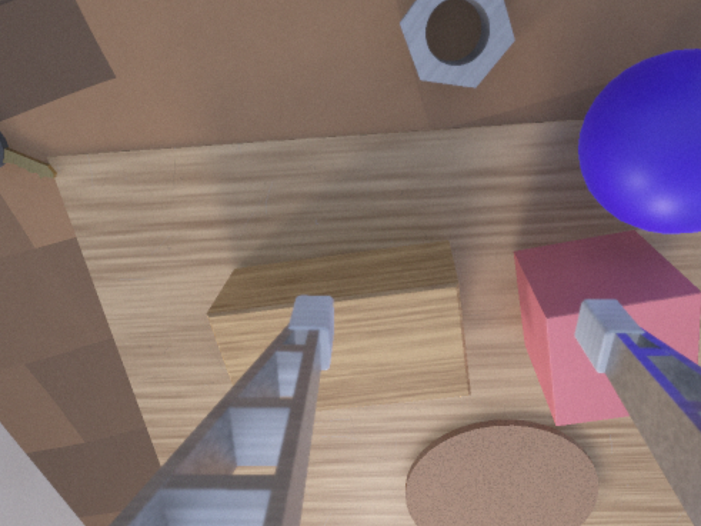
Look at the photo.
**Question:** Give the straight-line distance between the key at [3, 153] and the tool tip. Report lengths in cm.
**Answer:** 18.4 cm.

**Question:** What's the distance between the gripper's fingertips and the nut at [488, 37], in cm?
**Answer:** 8.8 cm.

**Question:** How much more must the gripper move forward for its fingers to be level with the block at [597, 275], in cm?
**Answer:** 3.5 cm.

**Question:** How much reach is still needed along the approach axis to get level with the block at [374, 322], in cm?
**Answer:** 3.0 cm.

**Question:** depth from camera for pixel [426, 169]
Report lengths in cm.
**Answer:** 19.0 cm.

